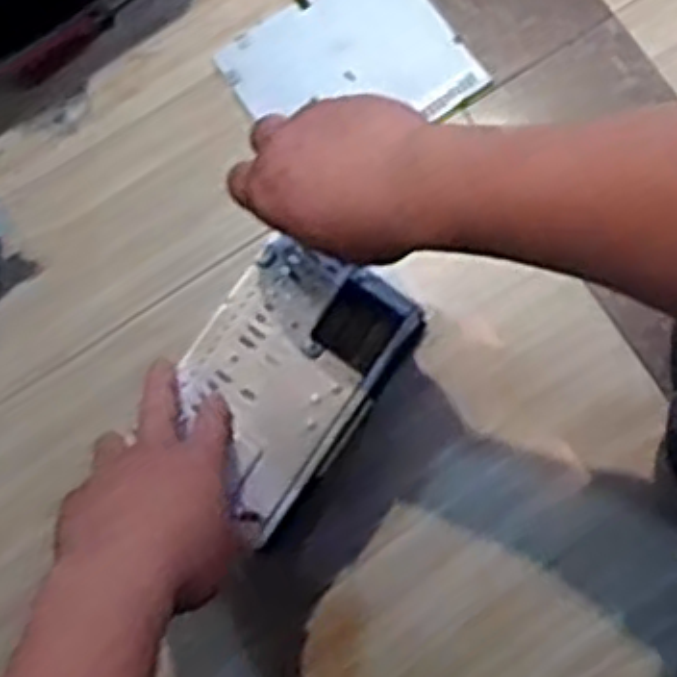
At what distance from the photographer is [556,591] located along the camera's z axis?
2.765ft

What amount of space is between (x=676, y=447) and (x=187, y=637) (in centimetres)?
37.0

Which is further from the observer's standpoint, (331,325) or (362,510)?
(362,510)

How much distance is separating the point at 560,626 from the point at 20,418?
436 millimetres

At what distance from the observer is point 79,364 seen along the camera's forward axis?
914mm

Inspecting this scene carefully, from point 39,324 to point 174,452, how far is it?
0.371m

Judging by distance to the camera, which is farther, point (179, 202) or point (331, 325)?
point (179, 202)

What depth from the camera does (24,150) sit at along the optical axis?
3.038 feet

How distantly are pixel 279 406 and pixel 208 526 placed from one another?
0.137 m

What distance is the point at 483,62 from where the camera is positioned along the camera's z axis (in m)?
0.877

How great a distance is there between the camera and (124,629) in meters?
0.472

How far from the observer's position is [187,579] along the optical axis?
1.719 feet

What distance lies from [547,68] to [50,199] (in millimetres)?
417

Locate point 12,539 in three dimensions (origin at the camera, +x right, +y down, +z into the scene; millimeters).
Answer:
(-252, 152, 933)

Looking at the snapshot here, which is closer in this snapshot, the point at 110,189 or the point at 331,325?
the point at 331,325

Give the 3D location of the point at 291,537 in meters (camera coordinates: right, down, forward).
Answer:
(-0.032, 0.142, 0.852)

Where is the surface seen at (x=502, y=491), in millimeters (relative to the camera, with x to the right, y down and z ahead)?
(124, 113, 853)

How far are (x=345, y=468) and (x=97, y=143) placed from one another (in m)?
0.336

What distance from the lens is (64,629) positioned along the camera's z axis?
0.477 metres

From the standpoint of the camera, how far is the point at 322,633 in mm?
813

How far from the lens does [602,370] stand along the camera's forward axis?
0.829 metres
